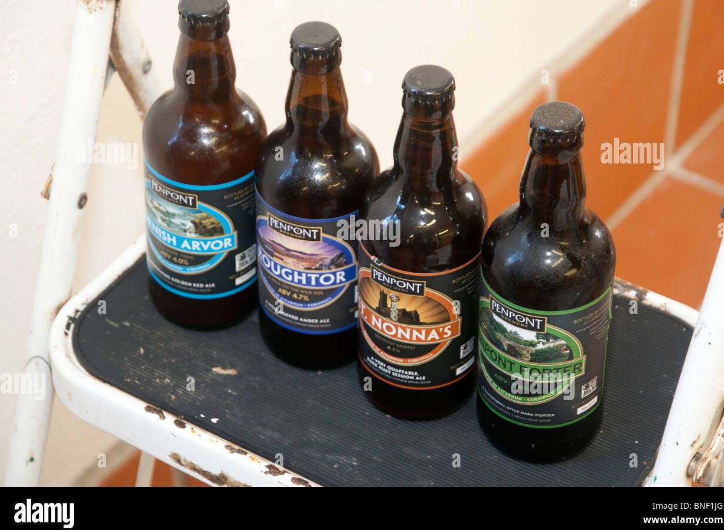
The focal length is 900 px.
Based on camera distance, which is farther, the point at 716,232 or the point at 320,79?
the point at 716,232

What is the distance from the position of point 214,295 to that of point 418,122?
0.30 meters

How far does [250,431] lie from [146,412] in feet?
0.31

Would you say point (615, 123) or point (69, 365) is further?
point (615, 123)

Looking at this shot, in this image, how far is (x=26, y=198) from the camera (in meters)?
1.02

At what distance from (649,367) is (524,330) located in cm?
24

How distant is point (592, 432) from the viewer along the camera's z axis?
79cm

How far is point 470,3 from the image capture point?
136 centimetres

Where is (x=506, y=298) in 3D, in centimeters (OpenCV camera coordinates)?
(11, 3, 70)

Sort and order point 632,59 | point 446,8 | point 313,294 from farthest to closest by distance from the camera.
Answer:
point 632,59 → point 446,8 → point 313,294

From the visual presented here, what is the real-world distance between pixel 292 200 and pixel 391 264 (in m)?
0.11

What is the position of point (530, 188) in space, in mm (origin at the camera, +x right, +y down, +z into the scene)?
(128, -58, 684)

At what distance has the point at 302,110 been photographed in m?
0.75

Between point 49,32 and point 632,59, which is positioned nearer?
point 49,32

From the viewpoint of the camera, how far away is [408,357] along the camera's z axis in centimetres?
77

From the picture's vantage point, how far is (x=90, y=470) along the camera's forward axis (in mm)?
1334

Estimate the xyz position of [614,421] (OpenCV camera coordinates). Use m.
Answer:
(0.23, 0.14, 0.82)

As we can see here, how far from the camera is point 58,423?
1.25m

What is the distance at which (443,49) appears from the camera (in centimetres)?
136

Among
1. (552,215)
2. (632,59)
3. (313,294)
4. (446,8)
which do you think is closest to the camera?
(552,215)

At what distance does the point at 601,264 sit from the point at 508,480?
0.21 meters

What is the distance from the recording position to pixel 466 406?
33.1 inches

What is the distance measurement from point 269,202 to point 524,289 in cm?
24
